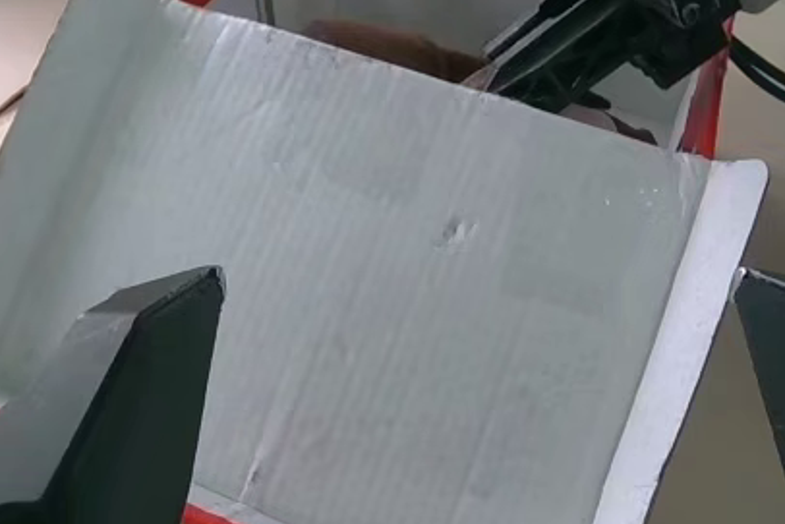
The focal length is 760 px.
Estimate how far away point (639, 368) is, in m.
0.21
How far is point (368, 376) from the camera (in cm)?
22.1
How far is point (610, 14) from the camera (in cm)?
23.9
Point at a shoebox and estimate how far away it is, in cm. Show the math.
Pixel: (480, 283)
Edges: (32, 84), (695, 383)
Size in pixels = √((695 - 32)² + (383 - 84)²) = 727 px
Real size ≈ 21.4 cm
Distance from the camera = focal length × real size / size in pixels = 760 × 21.4 / 727 = 22.4 cm
